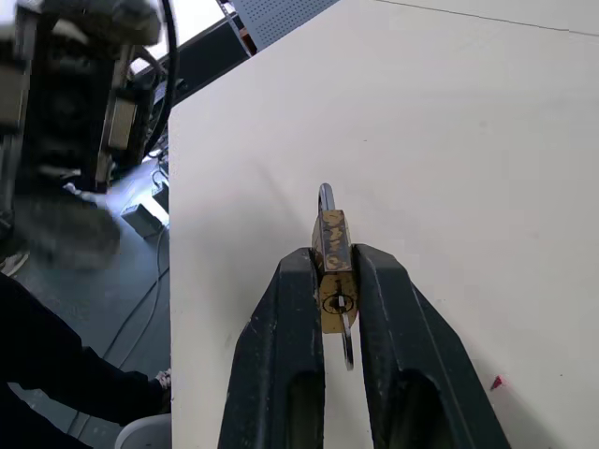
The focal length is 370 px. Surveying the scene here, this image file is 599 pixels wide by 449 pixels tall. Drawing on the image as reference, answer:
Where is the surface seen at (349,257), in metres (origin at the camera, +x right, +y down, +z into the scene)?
(0.013, 0.008, 0.089)

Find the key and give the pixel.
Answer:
[347, 344]

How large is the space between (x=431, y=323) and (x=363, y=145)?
0.863 feet

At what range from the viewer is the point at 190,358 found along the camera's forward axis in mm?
241

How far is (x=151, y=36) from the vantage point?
13.6cm

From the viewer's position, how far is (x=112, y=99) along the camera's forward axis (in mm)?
132

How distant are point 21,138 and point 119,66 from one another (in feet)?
0.137

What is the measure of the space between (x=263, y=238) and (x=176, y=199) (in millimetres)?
164

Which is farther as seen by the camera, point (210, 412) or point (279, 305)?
point (210, 412)

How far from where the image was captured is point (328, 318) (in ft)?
0.299

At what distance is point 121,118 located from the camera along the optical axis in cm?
13.5

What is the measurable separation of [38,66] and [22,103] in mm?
13

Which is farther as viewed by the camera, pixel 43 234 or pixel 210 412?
pixel 210 412

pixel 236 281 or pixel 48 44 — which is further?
pixel 236 281

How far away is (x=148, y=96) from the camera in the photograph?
13.9 cm

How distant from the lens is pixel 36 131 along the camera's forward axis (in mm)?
126

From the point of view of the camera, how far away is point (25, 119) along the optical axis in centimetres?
12.4

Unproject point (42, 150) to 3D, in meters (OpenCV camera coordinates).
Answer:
(-0.089, -0.026, 0.129)
